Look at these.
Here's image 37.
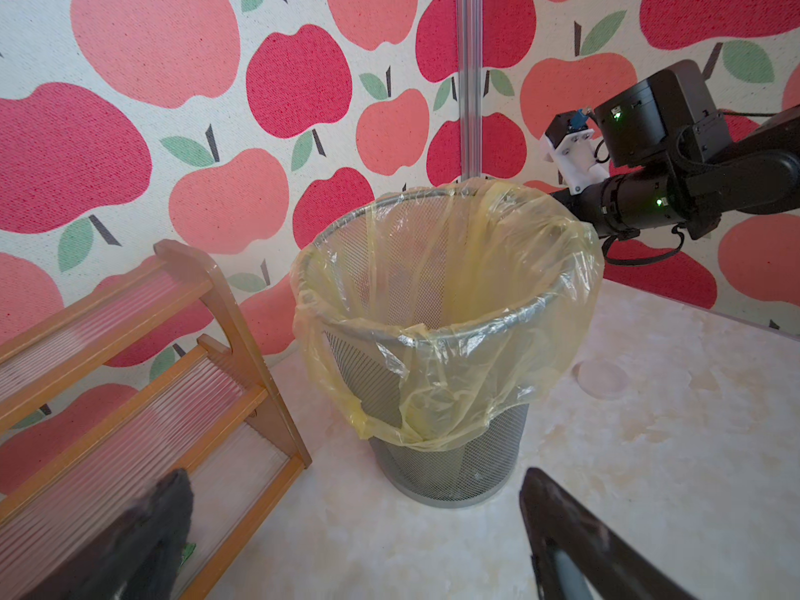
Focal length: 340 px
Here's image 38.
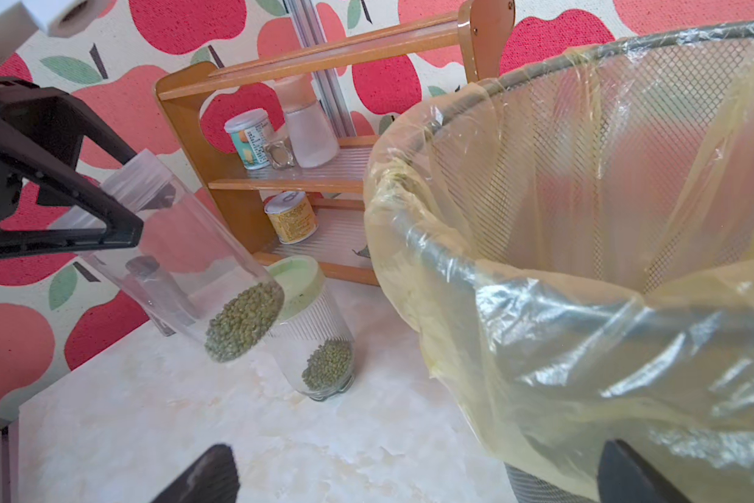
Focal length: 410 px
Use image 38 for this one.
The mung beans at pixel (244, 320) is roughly 0.031m across.
